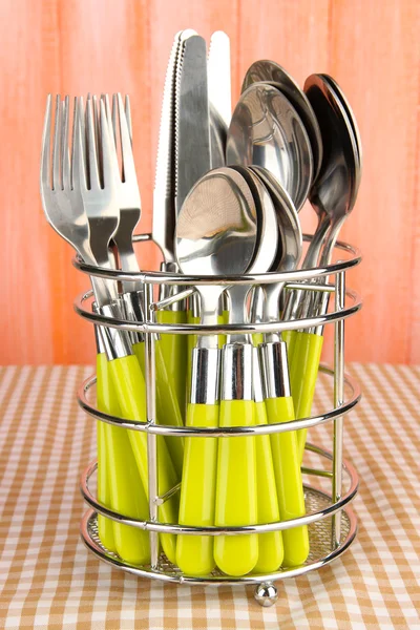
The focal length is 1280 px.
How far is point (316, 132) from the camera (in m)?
0.544
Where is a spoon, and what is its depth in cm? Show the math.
Position in the image: (210, 255)
Endpoints: (191, 573), (223, 167)
Apparent span = sqrt((223 - 191)^2 + (573 - 167)^2) = 407 px
Real span ≈ 16.1 cm
Distance from the camera = focal length * real span / apparent span = 1280 * 16.1 / 407 = 50.6 cm
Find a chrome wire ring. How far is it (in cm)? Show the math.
Position in the image: (226, 278)
Endpoints: (77, 268), (358, 264)
Apparent span = sqrt((358 - 77)^2 + (268 - 264)^2) = 281 px
Real span ≈ 10.9 cm
Distance from the camera = focal length * real span / apparent span = 1280 * 10.9 / 281 = 49.7 cm
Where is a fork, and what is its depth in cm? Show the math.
Position in the image: (122, 359)
Endpoints: (87, 101), (172, 561)
Apparent span = sqrt((172 - 87)^2 + (561 - 101)^2) = 468 px
Real span ≈ 19.5 cm
Distance from the camera = focal length * real span / apparent span = 1280 * 19.5 / 468 = 53.3 cm
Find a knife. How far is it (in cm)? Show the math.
Position in the image: (168, 222)
Endpoints: (174, 439), (177, 33)
Apparent span = sqrt((177 - 174)^2 + (439 - 33)^2) = 406 px
Real span ≈ 17.8 cm
Distance from the camera = focal length * real span / apparent span = 1280 * 17.8 / 406 = 56.1 cm
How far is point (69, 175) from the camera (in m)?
0.536
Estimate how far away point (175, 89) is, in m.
0.550
